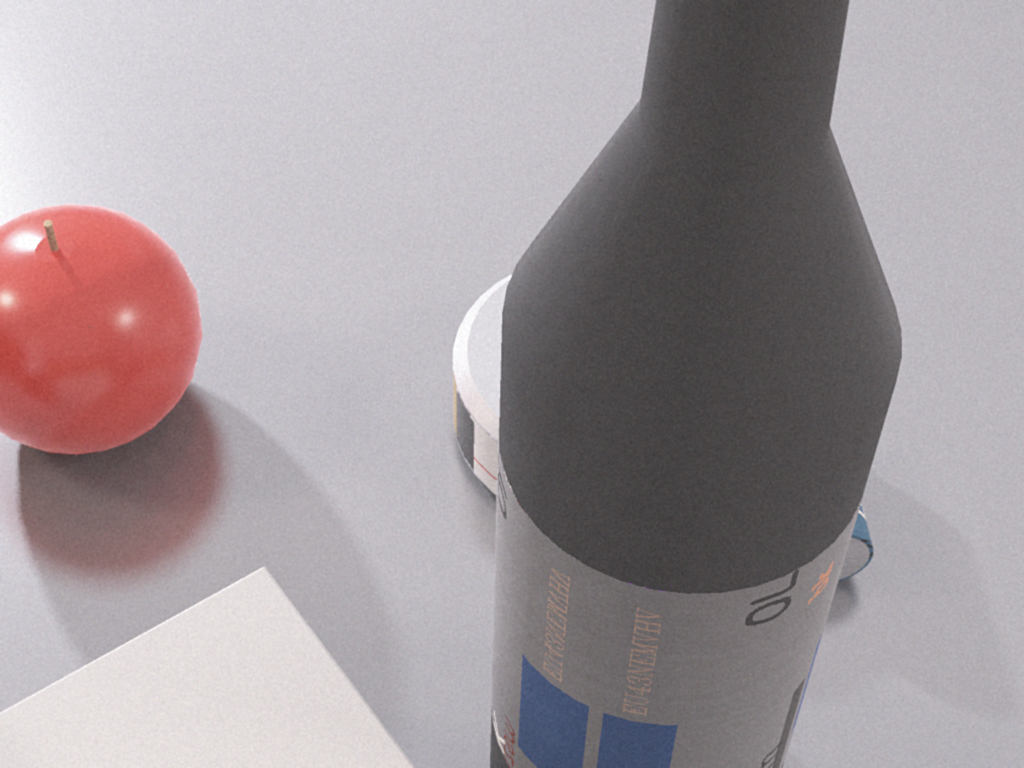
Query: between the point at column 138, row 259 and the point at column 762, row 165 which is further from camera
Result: the point at column 138, row 259
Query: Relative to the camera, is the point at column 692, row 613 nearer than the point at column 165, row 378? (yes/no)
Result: yes
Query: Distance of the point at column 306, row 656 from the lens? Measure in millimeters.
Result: 431 millimeters
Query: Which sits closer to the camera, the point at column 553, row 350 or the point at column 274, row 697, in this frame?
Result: the point at column 553, row 350
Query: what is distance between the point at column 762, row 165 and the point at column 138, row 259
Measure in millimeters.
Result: 271 millimeters
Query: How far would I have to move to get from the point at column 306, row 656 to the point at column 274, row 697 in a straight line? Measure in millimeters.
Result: 13 millimeters
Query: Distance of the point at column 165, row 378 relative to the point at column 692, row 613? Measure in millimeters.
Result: 223 millimeters
